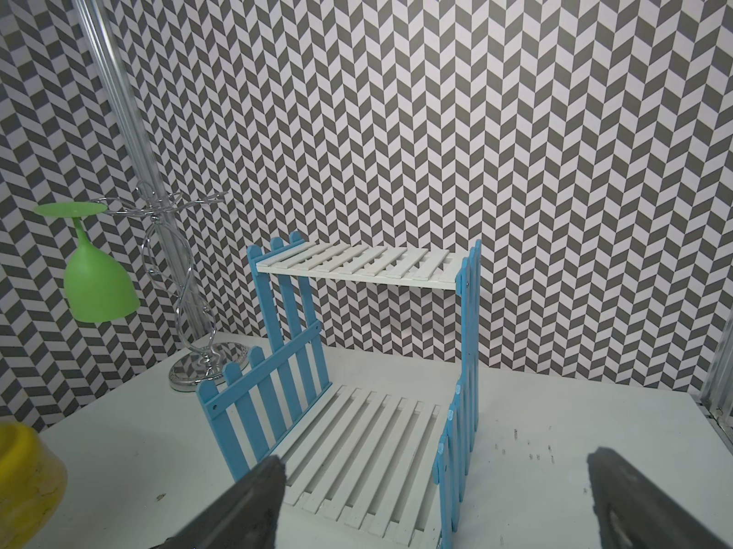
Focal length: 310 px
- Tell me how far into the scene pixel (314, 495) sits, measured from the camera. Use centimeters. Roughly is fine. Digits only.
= 40
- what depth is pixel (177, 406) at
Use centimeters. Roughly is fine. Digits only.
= 60
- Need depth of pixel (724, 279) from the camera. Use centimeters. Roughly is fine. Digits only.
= 40
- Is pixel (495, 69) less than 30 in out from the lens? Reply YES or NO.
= YES.
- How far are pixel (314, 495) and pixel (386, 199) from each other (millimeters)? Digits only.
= 449
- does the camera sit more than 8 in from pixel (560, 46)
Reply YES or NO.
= YES.
